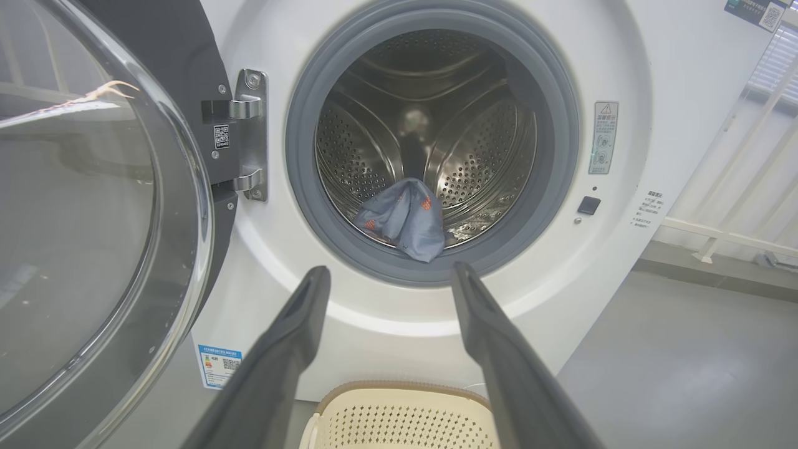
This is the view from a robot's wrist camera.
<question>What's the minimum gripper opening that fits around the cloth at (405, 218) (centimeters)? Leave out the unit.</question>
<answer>13.2</answer>
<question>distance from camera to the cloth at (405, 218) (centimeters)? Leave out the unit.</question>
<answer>46.3</answer>
